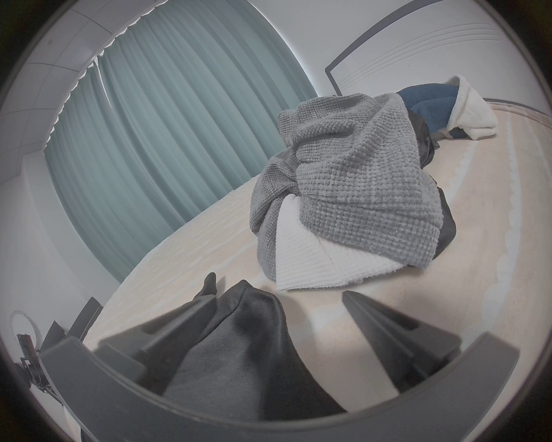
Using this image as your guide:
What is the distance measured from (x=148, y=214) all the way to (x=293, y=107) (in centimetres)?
170.6

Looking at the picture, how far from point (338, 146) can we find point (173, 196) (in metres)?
1.48

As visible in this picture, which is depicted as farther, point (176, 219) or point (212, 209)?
point (176, 219)

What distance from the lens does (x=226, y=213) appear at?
51.7 centimetres

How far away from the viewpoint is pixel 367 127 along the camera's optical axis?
0.07m

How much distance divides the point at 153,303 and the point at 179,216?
1.24 metres

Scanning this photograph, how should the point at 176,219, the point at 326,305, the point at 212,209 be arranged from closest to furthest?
1. the point at 326,305
2. the point at 212,209
3. the point at 176,219

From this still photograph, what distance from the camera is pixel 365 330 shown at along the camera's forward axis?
0.06 m

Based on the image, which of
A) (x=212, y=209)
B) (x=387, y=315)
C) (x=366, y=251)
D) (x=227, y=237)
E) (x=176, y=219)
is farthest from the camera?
(x=176, y=219)

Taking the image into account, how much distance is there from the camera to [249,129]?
1119 mm

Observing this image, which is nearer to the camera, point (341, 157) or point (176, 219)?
point (341, 157)

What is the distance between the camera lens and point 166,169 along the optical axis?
1.09m

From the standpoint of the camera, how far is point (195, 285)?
21.4 cm

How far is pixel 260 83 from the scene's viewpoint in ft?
3.26

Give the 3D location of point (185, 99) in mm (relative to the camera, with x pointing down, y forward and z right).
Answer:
(-1008, 896, -749)

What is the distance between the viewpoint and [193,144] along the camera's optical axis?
1061 mm

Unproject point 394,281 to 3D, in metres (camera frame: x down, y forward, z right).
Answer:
(0.041, 0.081, 0.082)

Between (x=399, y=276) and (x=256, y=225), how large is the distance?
0.18 m

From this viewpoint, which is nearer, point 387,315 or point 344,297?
point 387,315

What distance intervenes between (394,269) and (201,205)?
1419 millimetres

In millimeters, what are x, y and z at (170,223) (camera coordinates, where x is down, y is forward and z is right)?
(22, 1270, -1037)

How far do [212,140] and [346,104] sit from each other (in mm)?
1261

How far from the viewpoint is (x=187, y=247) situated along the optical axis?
0.43 metres
